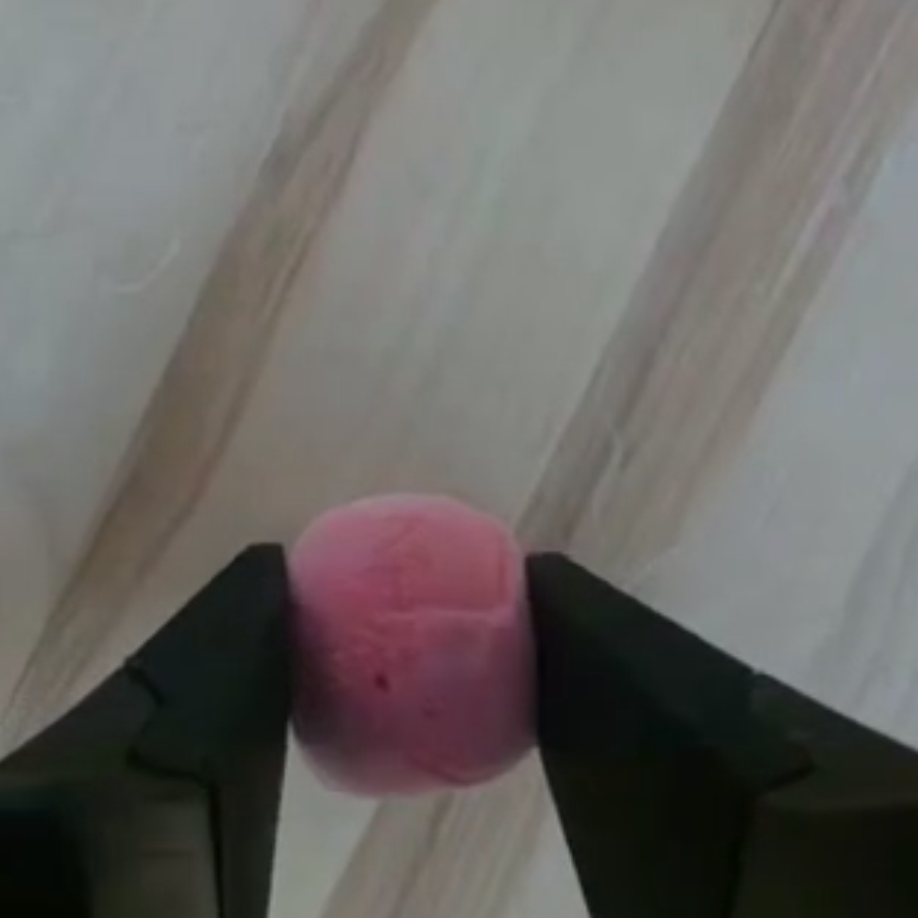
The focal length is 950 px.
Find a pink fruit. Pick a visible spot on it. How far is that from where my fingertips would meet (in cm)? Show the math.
Where the fingertips would meet: pixel (424, 602), depth ≈ 11.0 cm
Pink fruit: pixel (409, 637), depth ≈ 9.2 cm
Ahead = object depth - fingertip depth = 9.2 - 11.0 = -1.8 cm
Right of the fingertips ≈ -0.3 cm
Down from the fingertips ≈ 0.0 cm
Total distance = sqrt(ahead^2 + right^2 + down^2) = sqrt((-1.8)^2 + (-0.3)^2 + 0.0^2) = 1.8 cm
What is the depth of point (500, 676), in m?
0.093
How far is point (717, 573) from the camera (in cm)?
12.3
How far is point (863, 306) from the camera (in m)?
0.122
